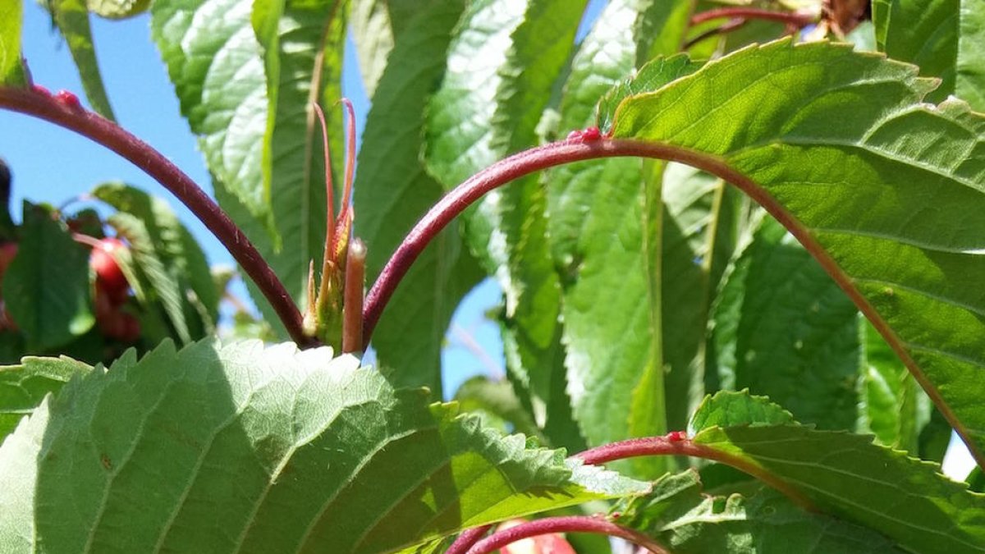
What's farther from the viewpoint: the red cherry at pixel (109,270) or the green leaf at pixel (739,520)?
Answer:
The red cherry.
What's the distance between the green leaf at pixel (739,520) and the red cherry at pixel (109,270)?
Answer:
Approx. 39cm.
Depth to the red stem at pixel (685,450), please.
Answer:
Approx. 24cm.
Compute the real length of the red stem at pixel (685,450).
Answer:
Approx. 4cm.
